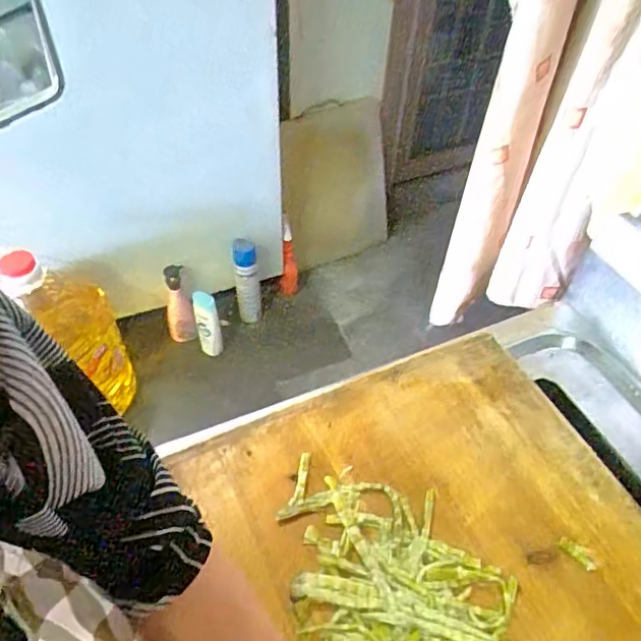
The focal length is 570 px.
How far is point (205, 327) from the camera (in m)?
1.385
